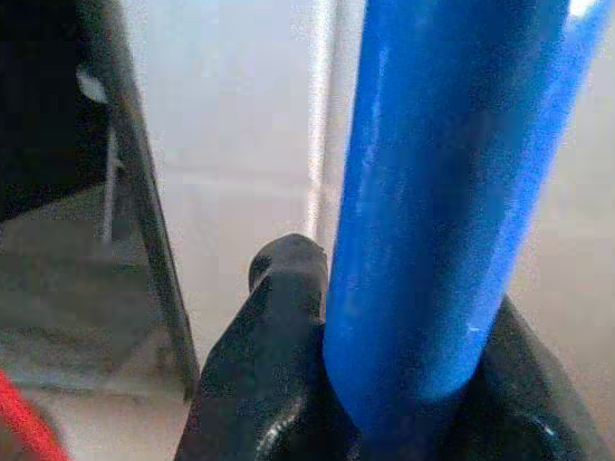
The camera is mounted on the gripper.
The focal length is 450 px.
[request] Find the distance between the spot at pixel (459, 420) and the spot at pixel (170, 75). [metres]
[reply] 0.365 metres
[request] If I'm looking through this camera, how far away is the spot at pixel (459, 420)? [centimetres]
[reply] 6.3 centimetres
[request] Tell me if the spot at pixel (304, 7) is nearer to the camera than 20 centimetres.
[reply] no
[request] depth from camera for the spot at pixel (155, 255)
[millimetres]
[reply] 560 millimetres
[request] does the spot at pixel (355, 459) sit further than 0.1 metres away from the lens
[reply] no
